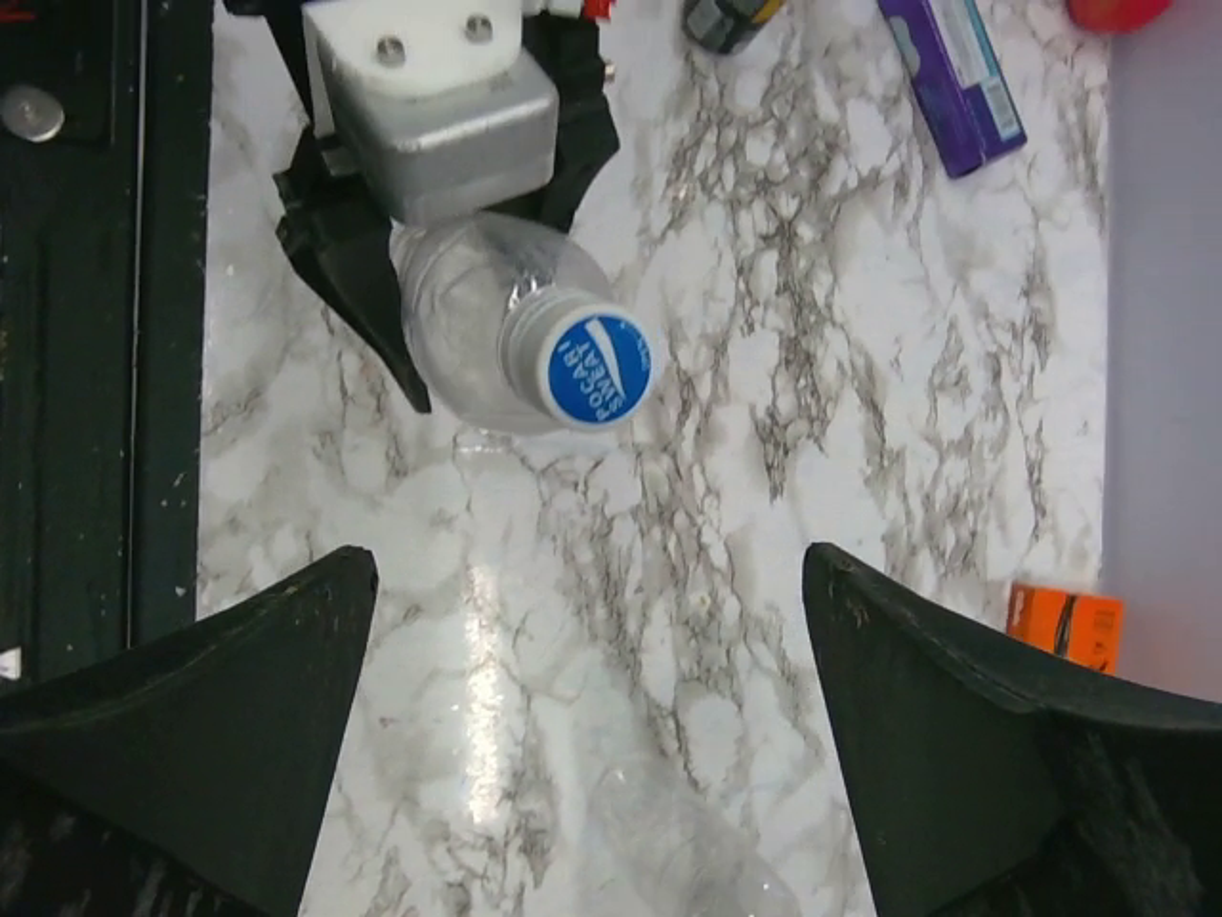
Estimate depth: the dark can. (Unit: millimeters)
502
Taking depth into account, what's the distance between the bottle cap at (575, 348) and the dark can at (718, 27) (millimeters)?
441
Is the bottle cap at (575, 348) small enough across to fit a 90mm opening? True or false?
True.
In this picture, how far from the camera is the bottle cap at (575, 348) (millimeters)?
160
